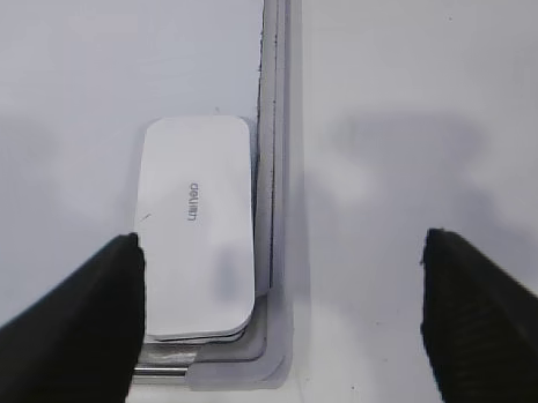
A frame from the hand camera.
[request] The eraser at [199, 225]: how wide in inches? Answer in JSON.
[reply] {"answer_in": 2.4}
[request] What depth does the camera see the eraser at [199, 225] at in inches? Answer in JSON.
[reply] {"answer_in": 11.5}
